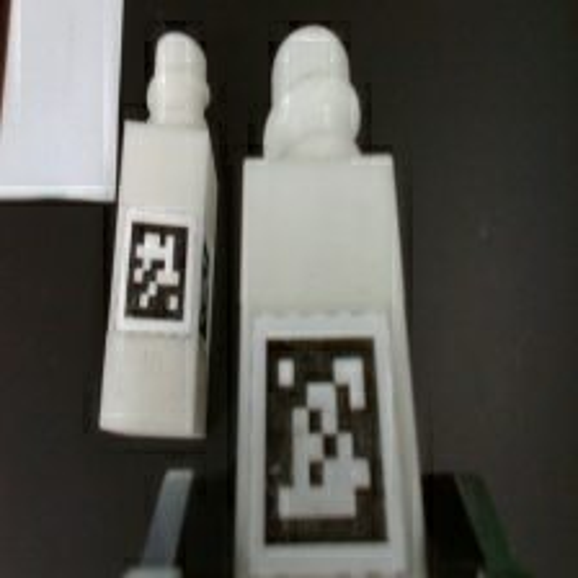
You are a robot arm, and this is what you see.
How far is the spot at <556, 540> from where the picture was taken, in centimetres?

16.8 cm

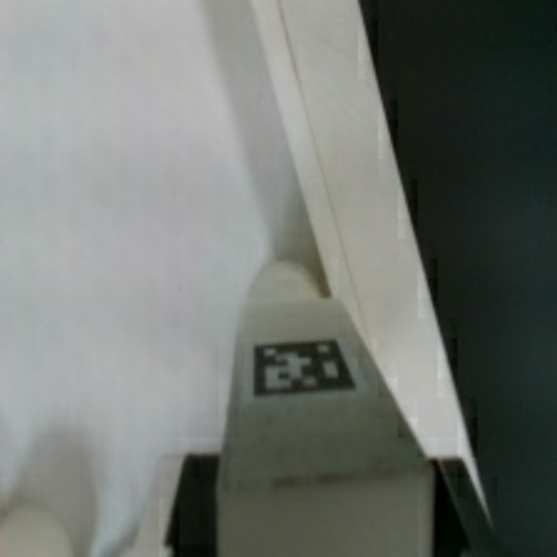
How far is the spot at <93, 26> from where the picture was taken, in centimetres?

13.5 cm

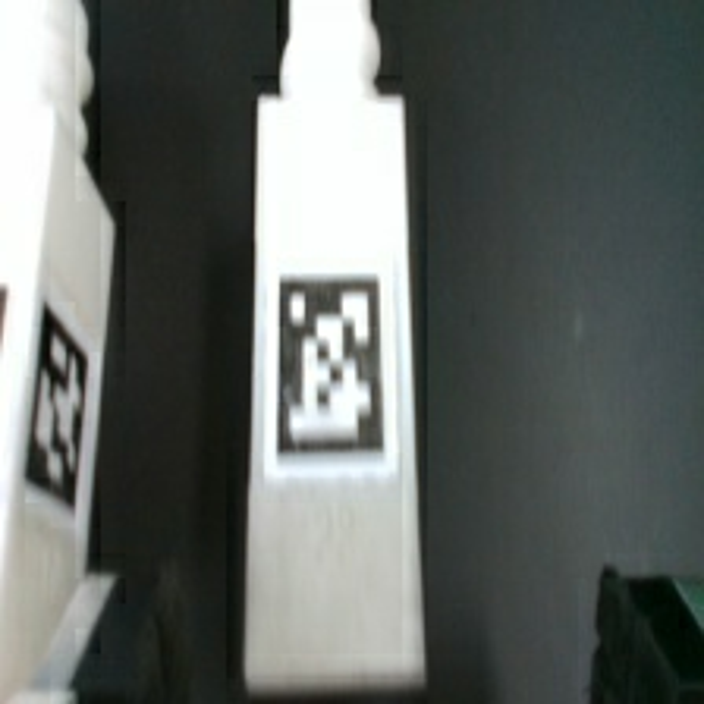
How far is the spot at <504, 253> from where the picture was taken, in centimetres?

13.2 cm

